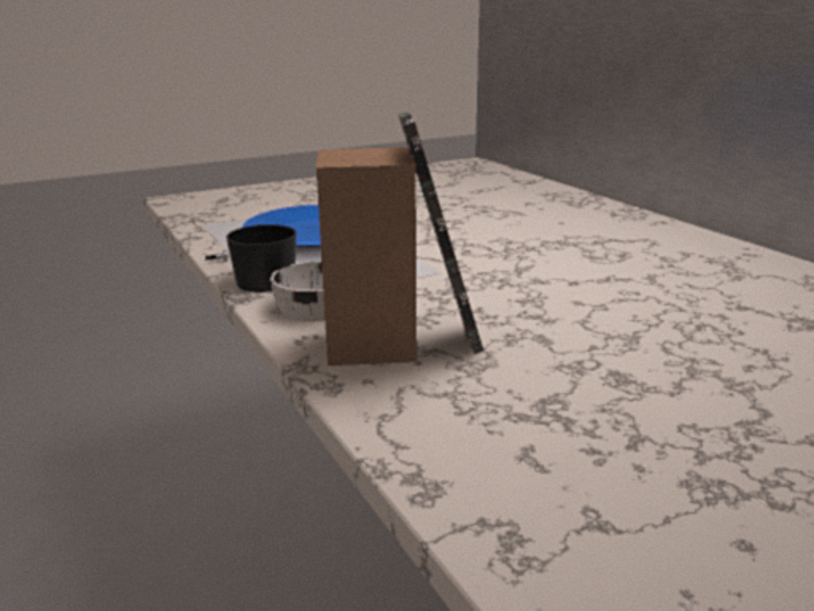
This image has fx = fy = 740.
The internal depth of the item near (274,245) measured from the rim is 61mm.
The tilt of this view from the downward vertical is 67 deg.
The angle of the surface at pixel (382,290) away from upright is 0 deg.
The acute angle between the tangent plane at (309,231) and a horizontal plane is 0 deg.
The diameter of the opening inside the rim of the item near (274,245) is 84mm.
